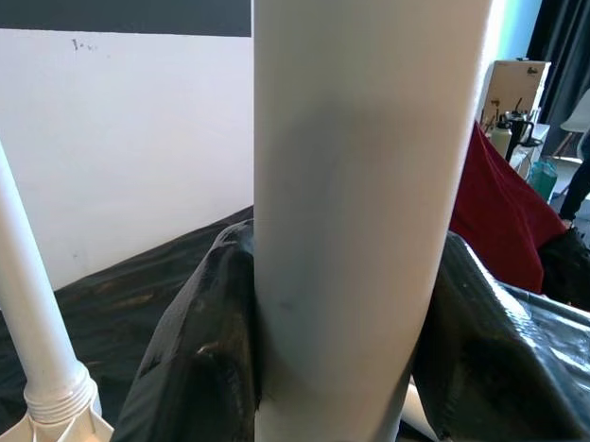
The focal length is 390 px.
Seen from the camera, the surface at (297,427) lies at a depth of 2.8 inches.
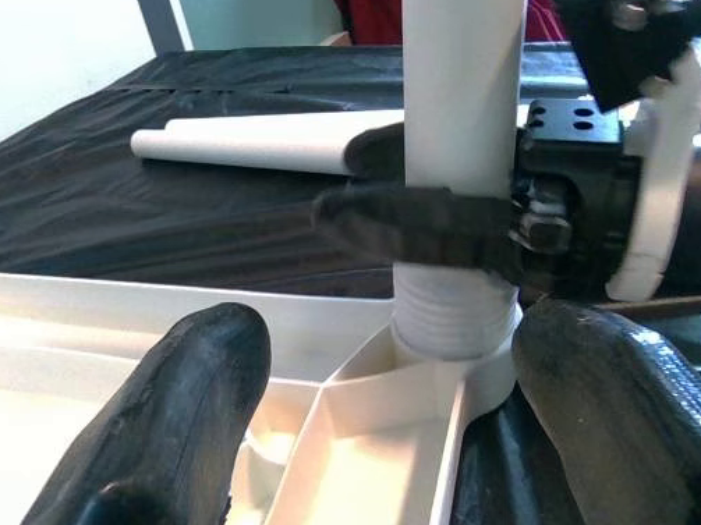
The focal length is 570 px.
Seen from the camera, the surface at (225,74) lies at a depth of 32.2 inches.
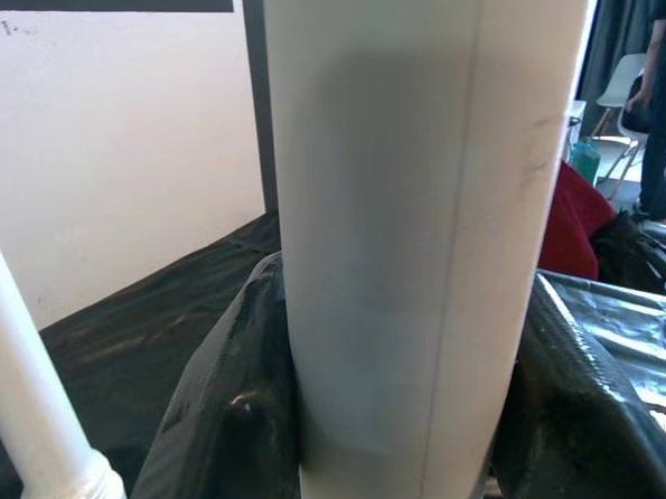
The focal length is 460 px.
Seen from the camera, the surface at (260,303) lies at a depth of 2.8 inches.
